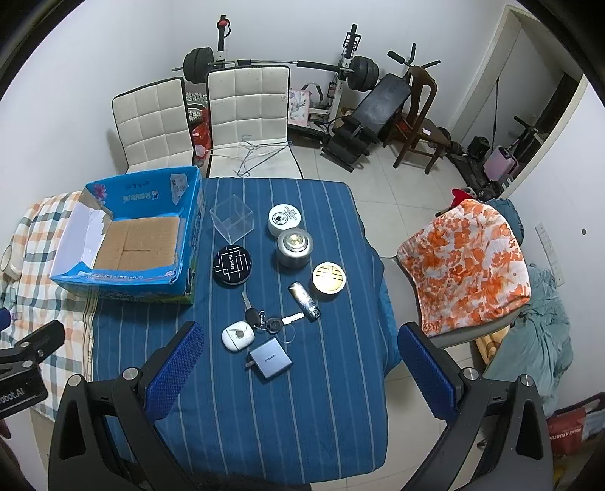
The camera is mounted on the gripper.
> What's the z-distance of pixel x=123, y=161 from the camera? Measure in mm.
roughly 1073 millimeters
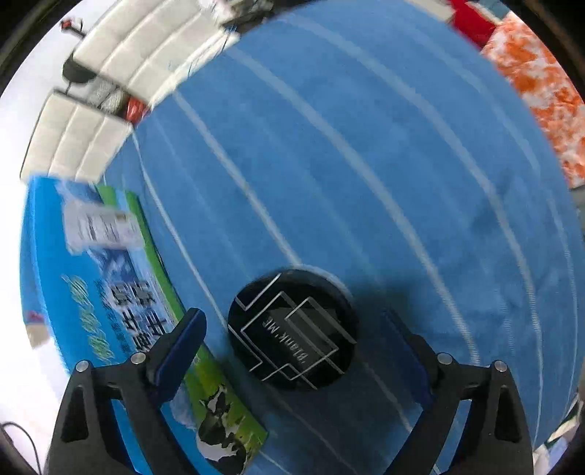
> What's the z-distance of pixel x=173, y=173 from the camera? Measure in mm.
roughly 152 millimeters
